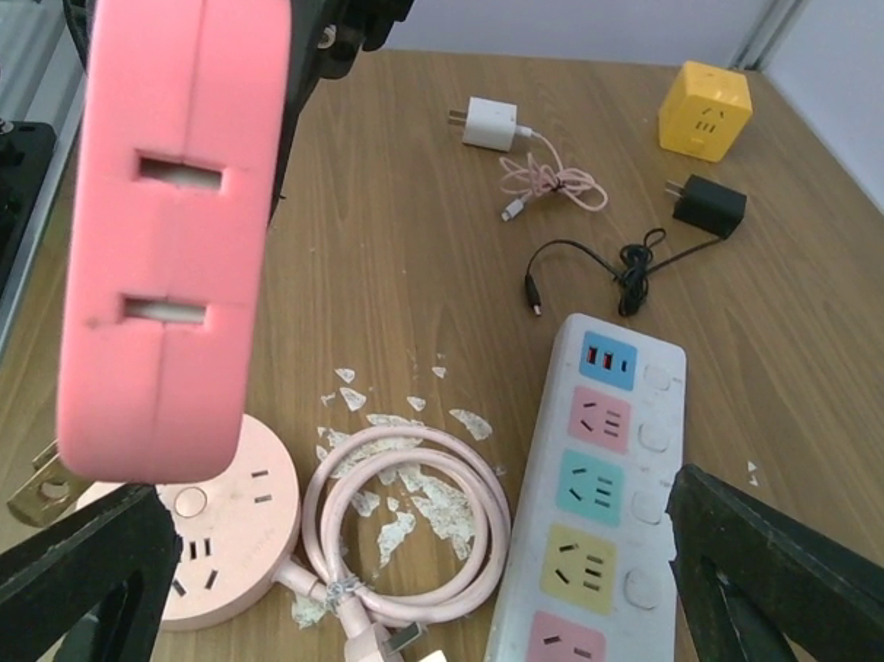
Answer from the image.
Work out how far the pink socket block at [191, 38] is from the camera's viewpoint. Use cm. Format: JSON
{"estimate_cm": 5.0}
Looking at this photo, what's the depth of the white power strip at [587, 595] in cm? Format: JSON
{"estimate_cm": 26.4}
How far must the end effector travel sideways and vertically to aim directly at the white power strip in cm? Format: JSON Use signs: + is left and up.
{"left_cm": -7.8, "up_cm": -16.3}
on the wrist cam picture how far up or down is the pink socket block at [191, 38] from where the fingers aim
Use cm. Format: JSON Use signs: + is up.
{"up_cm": 7.2}
need to line the fingers up with the pink socket block at [191, 38], which way, left or right? Format: JSON
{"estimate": "left"}
